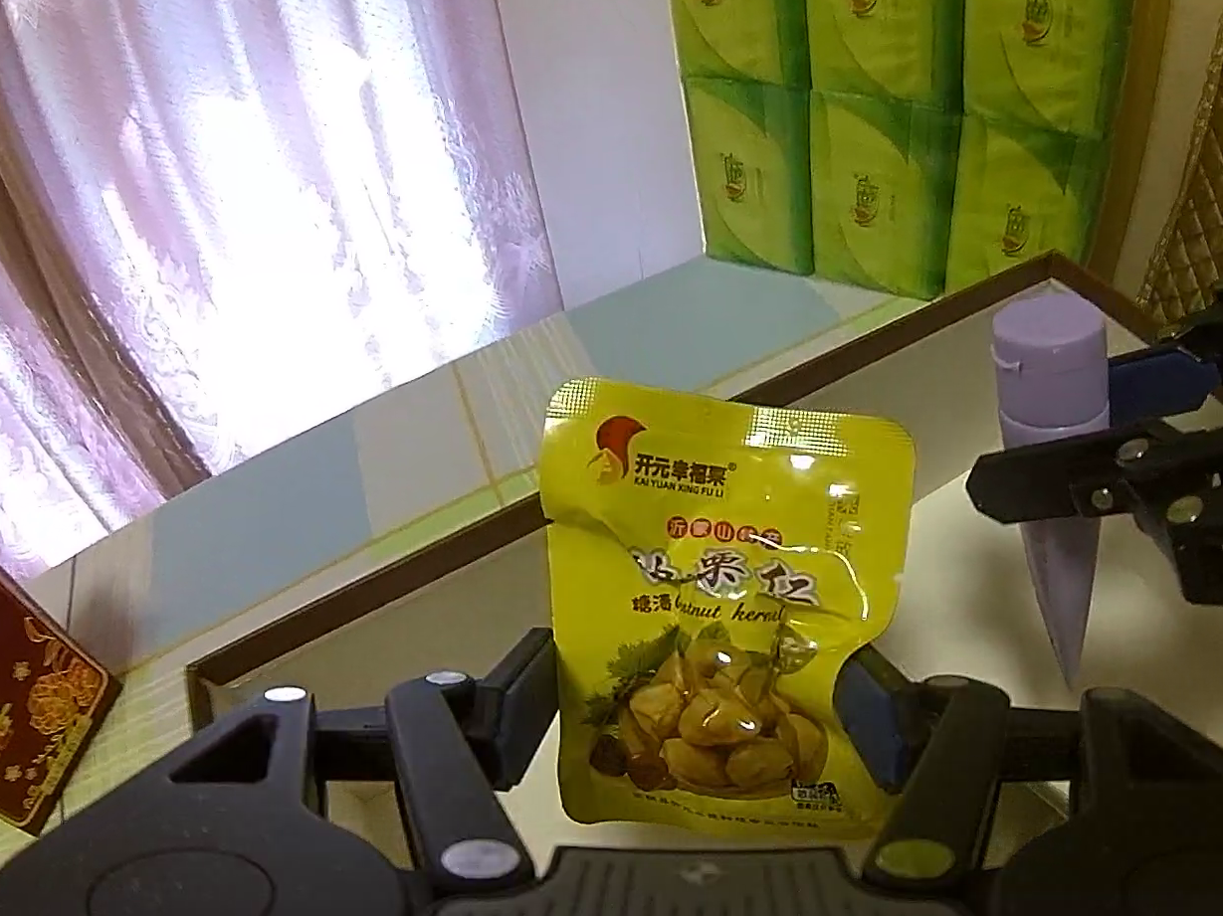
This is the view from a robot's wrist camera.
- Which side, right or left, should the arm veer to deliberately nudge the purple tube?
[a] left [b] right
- b
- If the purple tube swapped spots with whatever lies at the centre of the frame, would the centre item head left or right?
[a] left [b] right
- b
